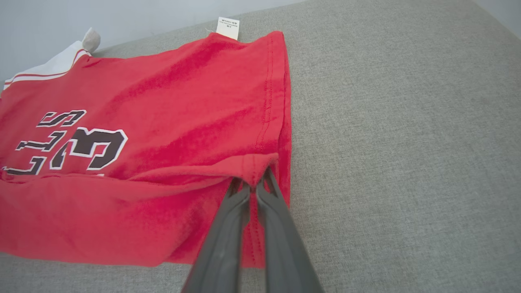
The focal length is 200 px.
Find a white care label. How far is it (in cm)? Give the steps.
Position in the image: (226, 23)
Edges: (217, 26), (238, 30)
Apparent span = sqrt((238 - 217)**2 + (30 - 26)**2) = 21 px
True span ~ 2.4 cm
Distance from the camera = focal length * true span / apparent span = 200 * 2.4 / 21 = 22.9 cm
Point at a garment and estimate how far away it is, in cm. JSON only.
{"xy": [132, 132], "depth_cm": 17.8}
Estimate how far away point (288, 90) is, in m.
0.184
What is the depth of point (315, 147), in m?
0.157
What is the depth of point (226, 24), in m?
0.230
